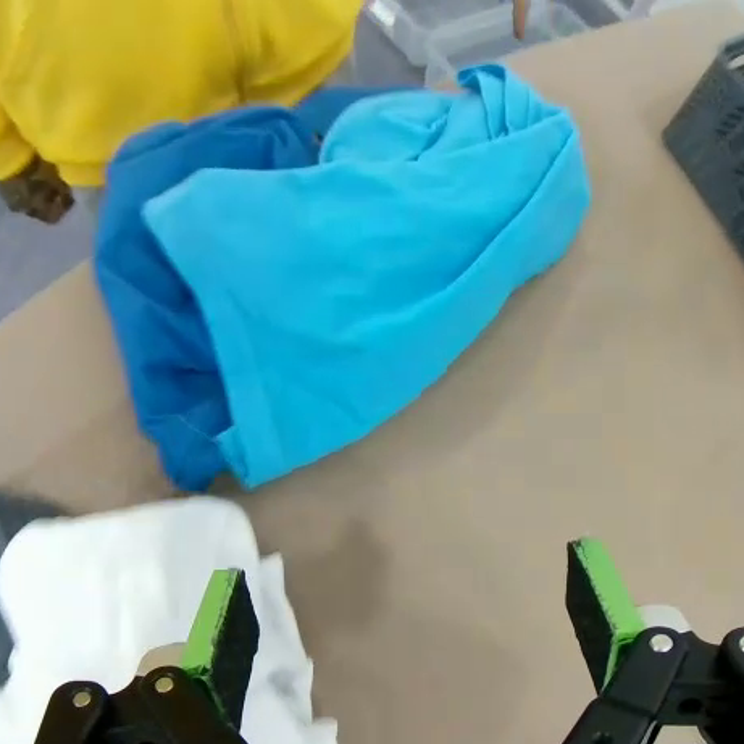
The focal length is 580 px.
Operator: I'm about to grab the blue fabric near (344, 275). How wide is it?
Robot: 16.3 cm
